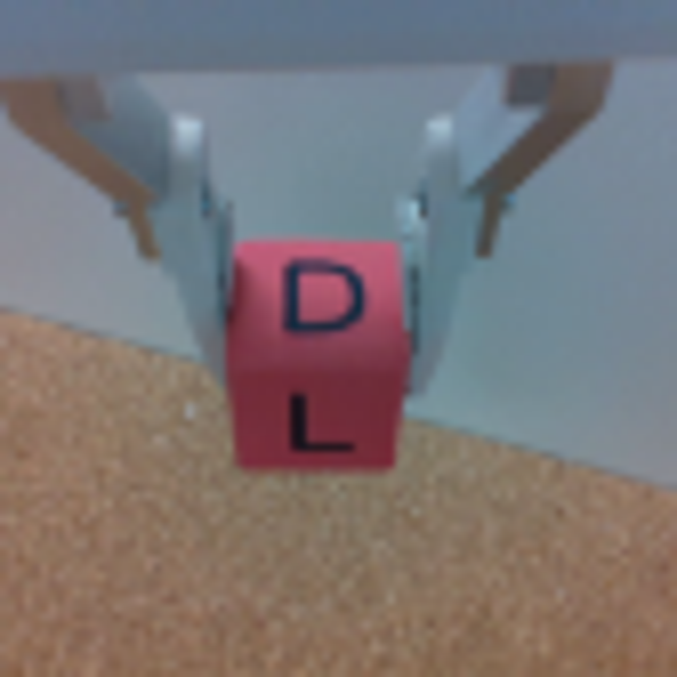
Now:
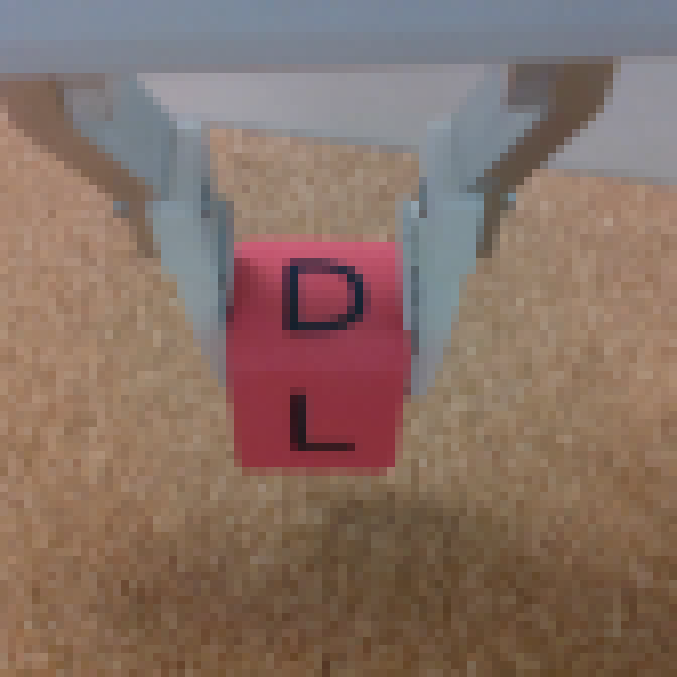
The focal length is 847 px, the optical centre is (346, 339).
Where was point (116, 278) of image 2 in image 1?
[121, 507]
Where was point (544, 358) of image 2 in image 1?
[444, 614]
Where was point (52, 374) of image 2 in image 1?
[61, 592]
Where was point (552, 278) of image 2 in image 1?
[461, 540]
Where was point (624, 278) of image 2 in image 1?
[518, 546]
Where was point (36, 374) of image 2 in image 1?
[49, 591]
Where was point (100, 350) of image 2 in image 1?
[101, 573]
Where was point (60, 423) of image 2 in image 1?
[63, 637]
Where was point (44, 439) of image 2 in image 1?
[49, 650]
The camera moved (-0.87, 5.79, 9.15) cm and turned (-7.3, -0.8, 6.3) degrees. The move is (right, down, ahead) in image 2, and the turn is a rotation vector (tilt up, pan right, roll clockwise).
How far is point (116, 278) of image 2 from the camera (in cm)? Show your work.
In image 1: (121, 507)
Lens distortion: small
With the camera's turn undone = (121, 507) rotated by (7.3, 0.8, -6.3) degrees = (151, 419)
Parallax in y = 419 − 278 = 141 px
Pixels from centre = 419 − 339 = 80 px
Depth = (focal length × move down − pixels from centre × move ahead) / parallax = (847 × 5.79 − 80 × 9.15) / 141 = (4904.13 − 732) / 141 = 4172.13 / 141 = 29.6 cm
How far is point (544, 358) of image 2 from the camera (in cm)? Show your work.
In image 1: (444, 614)
Lens distortion: small
With the camera's turn undone = (444, 614) rotated by (7.3, 0.8, -6.3) degrees = (476, 487)
Parallax in y = 487 − 358 = 129 px
Pixels from centre = 487 − 339 = 148 px
Depth = (focal length × move down − pixels from centre × move ahead) / parallax = (847 × 5.79 − 148 × 9.15) / 129 = (4904.13 − 1354.2) / 129 = 3549.93 / 129 = 27.5 cm
